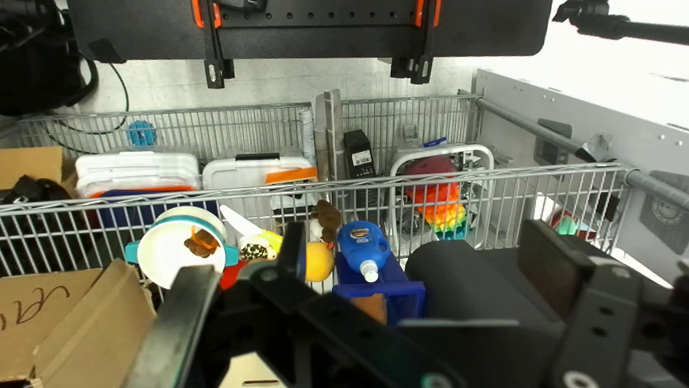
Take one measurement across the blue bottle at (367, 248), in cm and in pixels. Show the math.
True span ≈ 6.9 cm
Opposite edges: (346, 260), (385, 239)
Apparent span = √((385 − 346)² + (260 − 239)²) = 44 px
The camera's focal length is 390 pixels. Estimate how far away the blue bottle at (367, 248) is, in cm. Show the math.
Depth = focal length × true span / apparent span = 390 × 6.9 / 44 = 61.2 cm
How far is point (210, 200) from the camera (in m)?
0.61
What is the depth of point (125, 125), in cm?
120.7
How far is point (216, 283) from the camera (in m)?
0.11
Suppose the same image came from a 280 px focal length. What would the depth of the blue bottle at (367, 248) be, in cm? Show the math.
Depth = focal length × true span / apparent span = 280 × 6.9 / 44 = 43.9 cm
